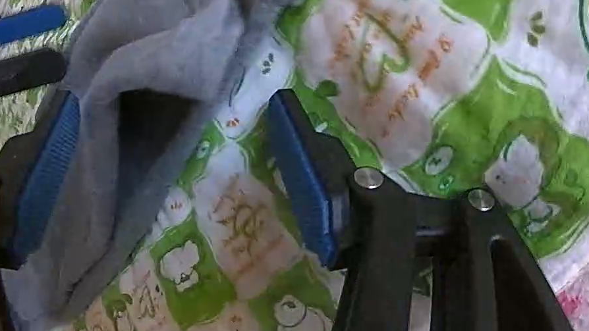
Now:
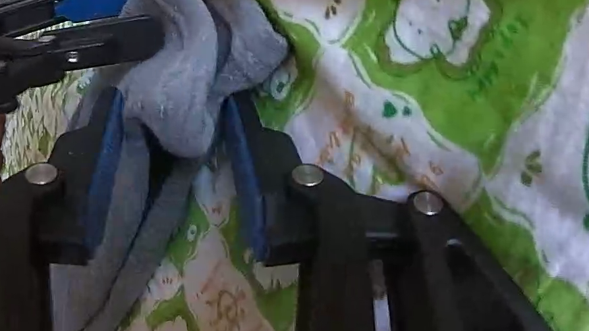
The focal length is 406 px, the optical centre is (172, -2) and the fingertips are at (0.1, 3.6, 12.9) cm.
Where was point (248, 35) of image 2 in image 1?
out of view
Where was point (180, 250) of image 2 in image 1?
[190, 170]
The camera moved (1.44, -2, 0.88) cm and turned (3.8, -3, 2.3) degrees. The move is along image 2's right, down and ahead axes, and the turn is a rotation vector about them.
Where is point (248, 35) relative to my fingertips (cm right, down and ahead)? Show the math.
Match in image 1: out of view, so can't triangulate
Estimated depth ~ 11.4 cm
Right of the camera = (x - centre x) * depth / focal length = (248 - 172) * 11.4 / 406 = 2.1 cm
Down from the camera = (y - centre y) * depth / focal length = (35 - (-2)) * 11.4 / 406 = 1.0 cm
From the fingertips = (right, down, depth) - fingertips = (2.1, 1.0, 11.4) - (0.1, 3.6, 12.9) = (2.0, -2.6, -1.5) cm
Would the fingertips close on that exact spot? no
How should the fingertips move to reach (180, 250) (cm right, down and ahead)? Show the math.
Match in image 1: (190, 170)
Lens distortion: too large to triangulate
Estimated depth ~ 13.3 cm
Right of the camera ~ 0.3 cm
Down from the camera ~ 9.6 cm
From the fingertips = (right, down, depth) - fingertips = (0.3, 9.6, 13.3) - (0.1, 3.6, 12.9) = (0.2, 6.0, 0.4) cm
Would the fingertips close on that exact spot? no
